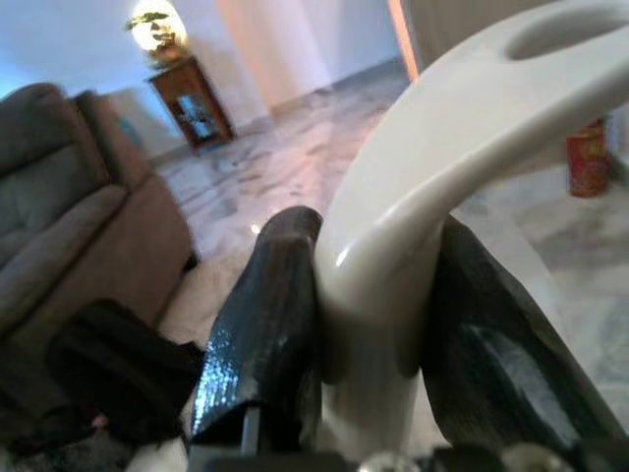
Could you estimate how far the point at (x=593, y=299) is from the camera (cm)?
Somewhere near 95 cm.
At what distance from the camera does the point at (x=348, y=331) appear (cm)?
Maybe 7 cm.
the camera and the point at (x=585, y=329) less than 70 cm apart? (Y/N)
N
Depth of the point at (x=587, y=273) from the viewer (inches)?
I'd say 39 in.
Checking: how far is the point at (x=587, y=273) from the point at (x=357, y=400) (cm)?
Looks like 115 cm.
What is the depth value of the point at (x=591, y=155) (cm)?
I'd say 111 cm.
